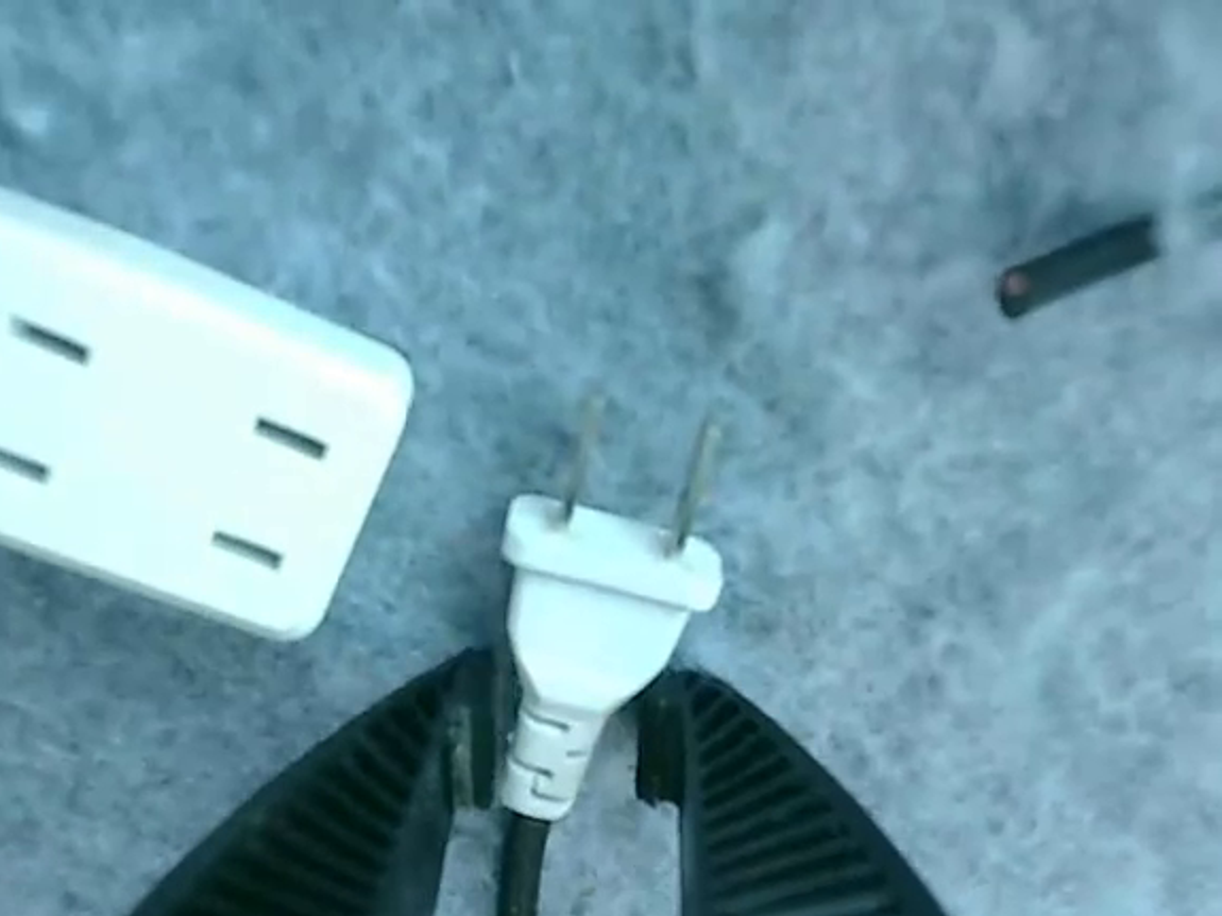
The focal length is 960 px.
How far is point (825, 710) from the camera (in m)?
0.119
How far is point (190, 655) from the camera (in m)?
0.115
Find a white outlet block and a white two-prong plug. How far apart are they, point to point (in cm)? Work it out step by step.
White outlet block: pixel (120, 406), depth ≈ 8.8 cm
White two-prong plug: pixel (596, 606), depth ≈ 10.1 cm
Offset across the image ≈ 4.8 cm
Depth offset = 10.1 - 8.8 = 1.3 cm
Total distance = sqrt(offset across the image^2 + depth offset^2) = sqrt(4.8^2 + 1.3^2) = 5.0 cm
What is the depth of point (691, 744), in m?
0.102
